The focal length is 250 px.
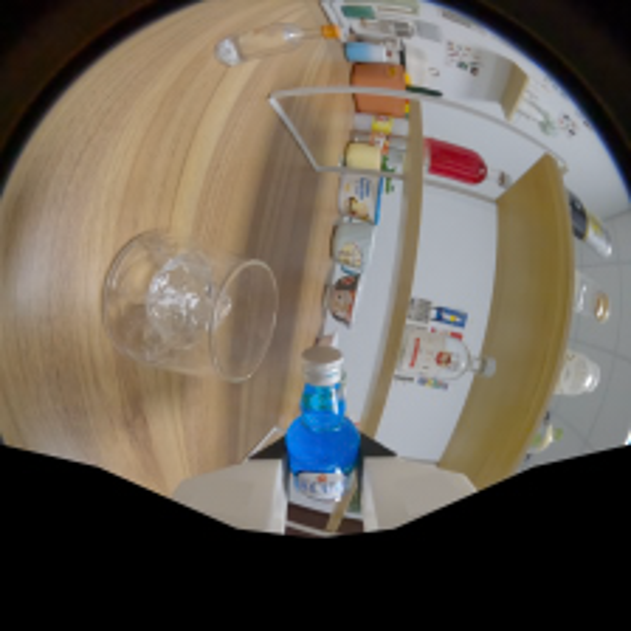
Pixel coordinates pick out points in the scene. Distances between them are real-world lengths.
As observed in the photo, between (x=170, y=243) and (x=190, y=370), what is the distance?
6.4 cm

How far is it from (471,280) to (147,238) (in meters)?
2.17

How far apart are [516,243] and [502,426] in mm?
235

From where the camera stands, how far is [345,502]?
19.1 centimetres

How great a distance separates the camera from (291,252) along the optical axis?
35.8 centimetres

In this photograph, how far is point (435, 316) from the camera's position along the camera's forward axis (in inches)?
73.06

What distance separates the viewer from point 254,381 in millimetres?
320

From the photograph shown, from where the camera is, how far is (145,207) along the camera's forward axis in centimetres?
11.1

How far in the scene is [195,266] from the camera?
9.9cm

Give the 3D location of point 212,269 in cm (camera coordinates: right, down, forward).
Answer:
(-4.5, -2.1, 10.0)

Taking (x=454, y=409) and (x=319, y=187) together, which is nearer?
(x=319, y=187)

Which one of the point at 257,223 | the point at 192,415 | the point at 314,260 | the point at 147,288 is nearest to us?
the point at 147,288

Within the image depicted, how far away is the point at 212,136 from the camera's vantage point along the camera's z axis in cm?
14.0

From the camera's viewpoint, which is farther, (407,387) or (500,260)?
(407,387)

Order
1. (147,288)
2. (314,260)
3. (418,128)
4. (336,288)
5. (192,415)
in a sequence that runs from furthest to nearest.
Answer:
(336,288)
(314,260)
(192,415)
(418,128)
(147,288)

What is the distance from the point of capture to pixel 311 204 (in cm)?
39.1

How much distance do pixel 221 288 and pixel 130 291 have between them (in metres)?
0.05

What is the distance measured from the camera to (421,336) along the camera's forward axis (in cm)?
18.6

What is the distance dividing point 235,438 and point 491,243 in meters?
2.28

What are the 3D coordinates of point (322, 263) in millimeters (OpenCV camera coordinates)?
(15, -120, 540)

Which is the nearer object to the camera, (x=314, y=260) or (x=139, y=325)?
(x=139, y=325)

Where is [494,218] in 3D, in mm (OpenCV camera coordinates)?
(1595, -884, 1620)

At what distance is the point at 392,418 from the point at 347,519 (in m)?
1.40
